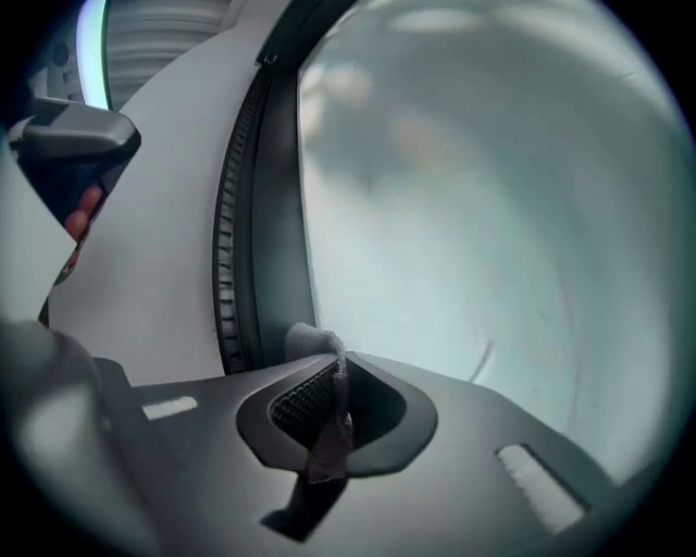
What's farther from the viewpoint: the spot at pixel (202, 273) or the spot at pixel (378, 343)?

The spot at pixel (202, 273).

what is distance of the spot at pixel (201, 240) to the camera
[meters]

About 0.179 metres.

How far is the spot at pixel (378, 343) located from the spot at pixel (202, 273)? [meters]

About 0.228 metres.

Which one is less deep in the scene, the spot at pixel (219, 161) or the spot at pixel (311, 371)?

The spot at pixel (311, 371).

